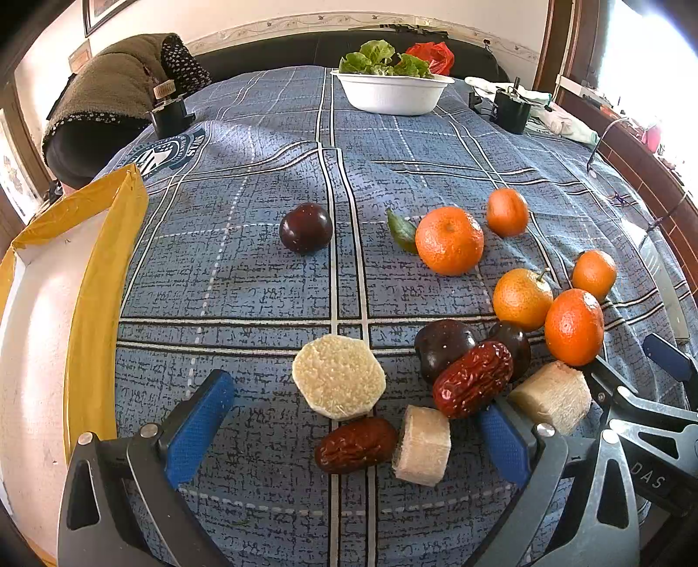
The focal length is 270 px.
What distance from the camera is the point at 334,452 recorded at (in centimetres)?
8.4

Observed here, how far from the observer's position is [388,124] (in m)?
0.25

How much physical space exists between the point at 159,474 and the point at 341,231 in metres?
0.15

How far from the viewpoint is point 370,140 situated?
0.23m

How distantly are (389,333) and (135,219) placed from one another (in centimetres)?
20.9

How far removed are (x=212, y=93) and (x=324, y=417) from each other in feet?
1.95

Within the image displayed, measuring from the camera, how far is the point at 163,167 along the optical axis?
0.22m

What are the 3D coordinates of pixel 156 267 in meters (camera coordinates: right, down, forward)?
(-0.129, -0.017, 0.147)

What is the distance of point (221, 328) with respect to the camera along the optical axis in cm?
12.5

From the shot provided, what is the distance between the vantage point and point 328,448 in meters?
0.09

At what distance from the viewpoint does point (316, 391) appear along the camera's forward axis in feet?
0.26

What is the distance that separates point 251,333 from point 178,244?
0.10 meters

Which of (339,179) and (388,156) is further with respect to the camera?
(388,156)

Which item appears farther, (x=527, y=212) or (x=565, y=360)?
(x=527, y=212)

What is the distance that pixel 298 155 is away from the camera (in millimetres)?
193

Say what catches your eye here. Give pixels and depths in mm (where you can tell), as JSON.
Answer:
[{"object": "blue plaid cloth", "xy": [262, 284], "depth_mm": 140}, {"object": "red bag", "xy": [432, 55]}]

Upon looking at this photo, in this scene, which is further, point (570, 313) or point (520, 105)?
point (520, 105)

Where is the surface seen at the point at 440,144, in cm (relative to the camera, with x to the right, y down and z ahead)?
(9.4, -15.2, 23.1)
